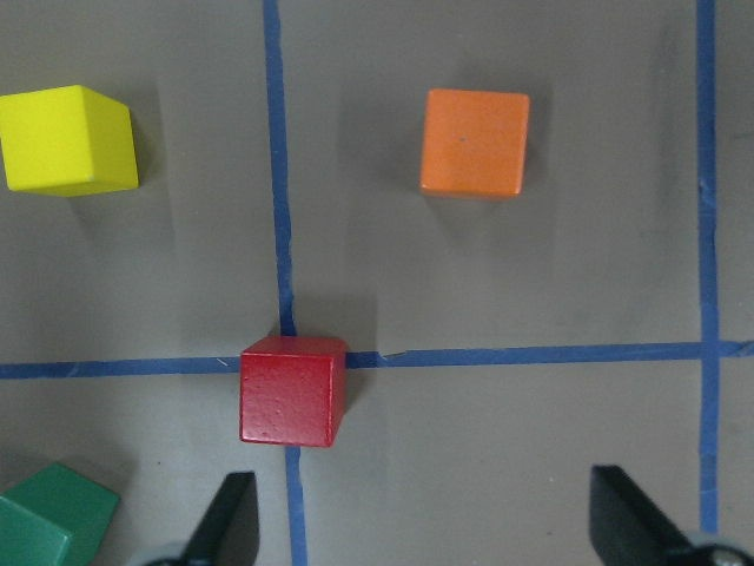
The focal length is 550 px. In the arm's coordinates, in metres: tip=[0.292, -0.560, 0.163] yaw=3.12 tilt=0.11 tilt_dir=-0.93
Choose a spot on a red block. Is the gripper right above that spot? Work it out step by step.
Red block: pixel (291, 376)
Spot straight below the gripper: (421, 377)
Offset right in the image ≈ -0.065 m
Offset up in the image ≈ 0.011 m
Image right, in the arm's axes = (cos(yaw), sin(yaw)) = (cos(3.12), sin(3.12)) = (-1.000, 0.022)
Image up, in the arm's axes = (-sin(yaw), cos(yaw)) = (-0.022, -1.000)
Move = offset right · image right + offset up · image up = -0.065 · (-1.000, 0.022) + 0.011 · (-0.022, -1.000) = (0.065, -0.012) m
Target = tip + move = (0.292, -0.560) + (0.065, -0.012) = (0.357, -0.572) m
Length of the move = √(0.065² + (-0.012)²) = 0.066 m
Lined up (within 0.02 m)? 0.066 ≥ 0.02, so no
